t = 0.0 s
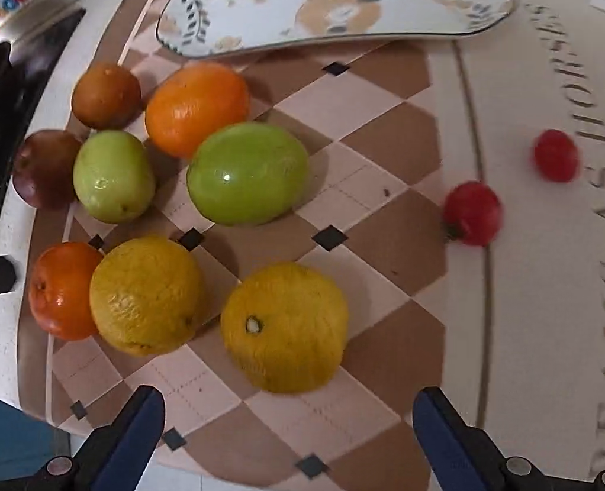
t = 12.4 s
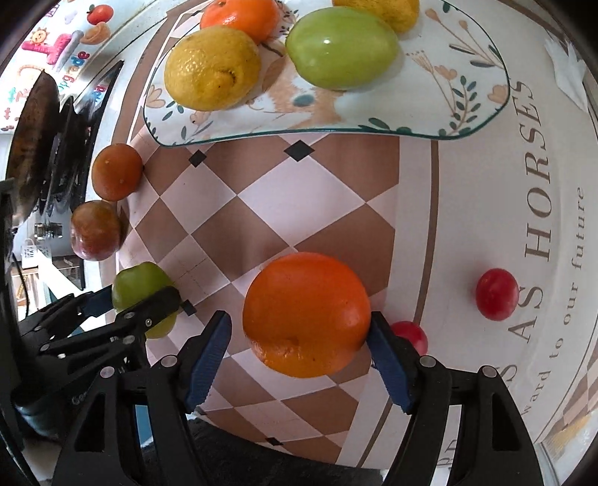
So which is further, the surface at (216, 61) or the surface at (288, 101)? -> the surface at (288, 101)
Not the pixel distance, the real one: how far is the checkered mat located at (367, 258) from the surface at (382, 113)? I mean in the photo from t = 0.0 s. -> ~93 millimetres
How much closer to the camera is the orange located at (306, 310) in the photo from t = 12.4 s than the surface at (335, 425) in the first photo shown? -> 75 millimetres
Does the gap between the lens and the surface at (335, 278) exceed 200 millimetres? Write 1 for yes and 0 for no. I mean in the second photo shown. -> 0
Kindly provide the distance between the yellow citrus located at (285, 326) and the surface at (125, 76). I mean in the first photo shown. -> ~226 millimetres
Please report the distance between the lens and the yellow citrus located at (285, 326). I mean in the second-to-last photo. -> ~137 millimetres
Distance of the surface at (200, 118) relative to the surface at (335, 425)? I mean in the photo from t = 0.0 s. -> ~178 millimetres
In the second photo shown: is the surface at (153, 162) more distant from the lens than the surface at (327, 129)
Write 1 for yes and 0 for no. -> 1
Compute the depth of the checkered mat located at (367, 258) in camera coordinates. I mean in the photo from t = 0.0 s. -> ~190 millimetres
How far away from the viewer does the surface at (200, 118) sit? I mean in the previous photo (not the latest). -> ~188 millimetres
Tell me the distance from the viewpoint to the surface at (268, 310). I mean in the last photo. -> ~97 millimetres
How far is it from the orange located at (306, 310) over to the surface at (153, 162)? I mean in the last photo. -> ~198 millimetres
